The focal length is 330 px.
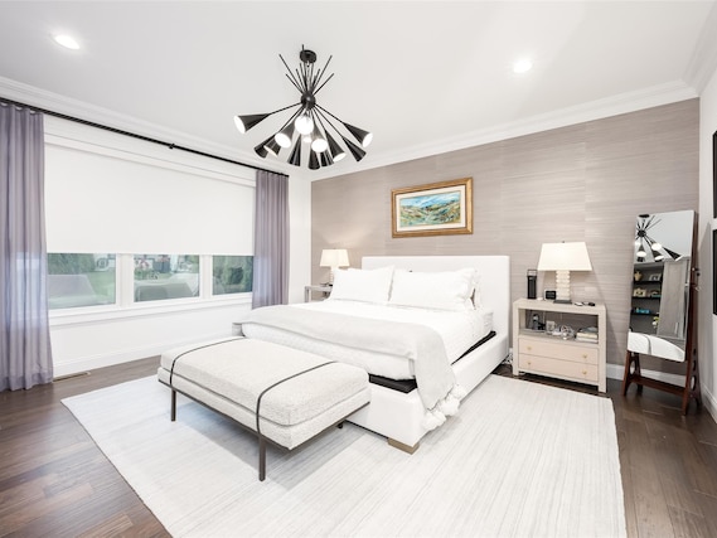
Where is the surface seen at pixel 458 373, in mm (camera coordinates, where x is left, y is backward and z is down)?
(-779, -2521, 812)

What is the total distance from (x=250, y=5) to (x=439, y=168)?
2.79 m

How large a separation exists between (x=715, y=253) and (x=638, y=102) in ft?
5.10

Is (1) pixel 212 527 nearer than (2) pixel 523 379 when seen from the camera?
Yes

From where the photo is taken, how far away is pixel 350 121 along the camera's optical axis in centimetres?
358

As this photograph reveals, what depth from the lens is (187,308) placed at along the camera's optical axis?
433 centimetres

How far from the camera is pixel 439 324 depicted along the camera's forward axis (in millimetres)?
2673

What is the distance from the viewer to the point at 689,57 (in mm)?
2316

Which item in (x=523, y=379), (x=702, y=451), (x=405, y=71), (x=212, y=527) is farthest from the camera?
(x=523, y=379)

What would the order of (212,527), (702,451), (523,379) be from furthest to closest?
(523,379)
(702,451)
(212,527)

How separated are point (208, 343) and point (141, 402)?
0.74 metres

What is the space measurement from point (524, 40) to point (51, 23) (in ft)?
10.3

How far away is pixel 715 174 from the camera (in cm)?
224

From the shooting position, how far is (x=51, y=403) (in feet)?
8.94

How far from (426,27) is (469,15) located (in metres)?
0.27

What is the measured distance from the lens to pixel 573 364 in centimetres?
288

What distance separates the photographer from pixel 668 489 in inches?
62.5

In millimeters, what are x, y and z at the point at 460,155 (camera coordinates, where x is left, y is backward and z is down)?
(-1269, -4004, -1399)

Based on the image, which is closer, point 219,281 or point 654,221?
point 654,221

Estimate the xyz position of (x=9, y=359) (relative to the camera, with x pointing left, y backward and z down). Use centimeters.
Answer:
(301, -299, 79)

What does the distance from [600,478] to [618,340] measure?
1.86 m

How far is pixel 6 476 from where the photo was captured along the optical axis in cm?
184

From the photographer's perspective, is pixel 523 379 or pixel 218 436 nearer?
pixel 218 436
